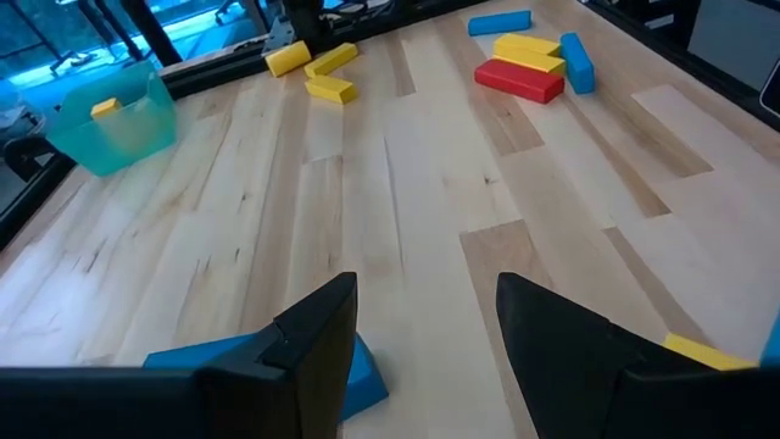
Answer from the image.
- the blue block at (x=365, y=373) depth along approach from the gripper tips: 62 mm
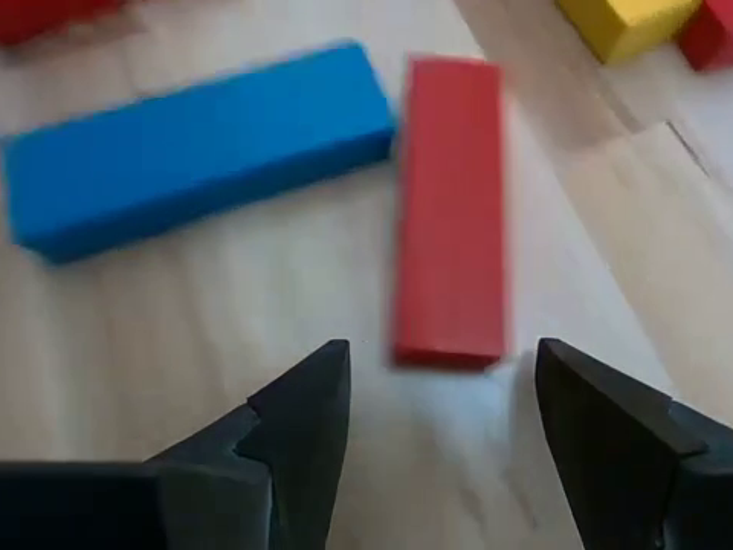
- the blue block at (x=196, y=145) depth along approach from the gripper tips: 25 mm
